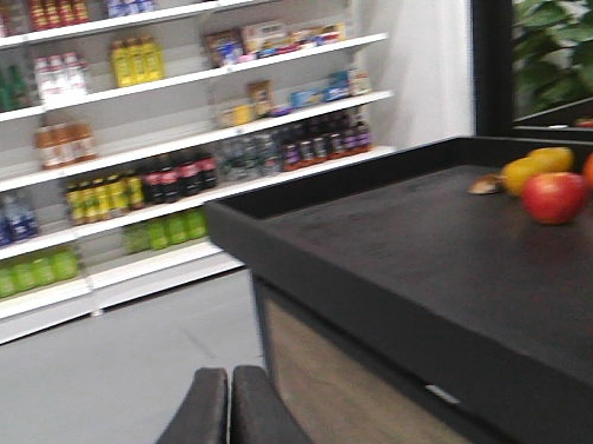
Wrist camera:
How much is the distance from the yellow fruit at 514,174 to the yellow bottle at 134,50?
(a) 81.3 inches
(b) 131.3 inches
(a)
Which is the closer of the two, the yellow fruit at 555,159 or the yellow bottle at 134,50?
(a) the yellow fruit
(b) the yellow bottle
(a)
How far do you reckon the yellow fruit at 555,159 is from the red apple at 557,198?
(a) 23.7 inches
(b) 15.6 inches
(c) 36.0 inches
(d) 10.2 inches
(d)
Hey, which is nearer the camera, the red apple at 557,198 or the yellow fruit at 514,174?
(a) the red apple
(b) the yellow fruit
(a)
